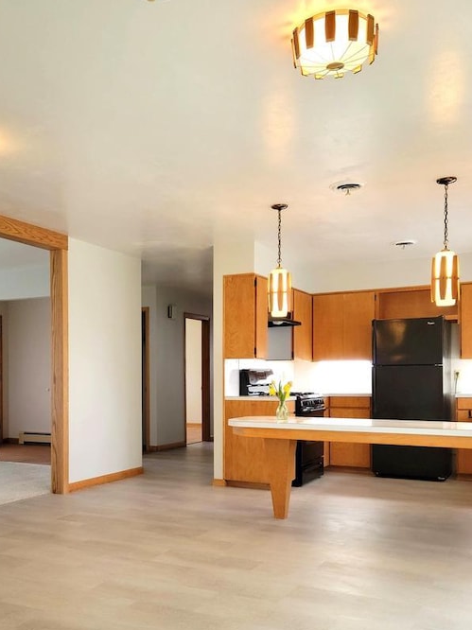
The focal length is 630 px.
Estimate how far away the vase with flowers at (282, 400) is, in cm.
493.8
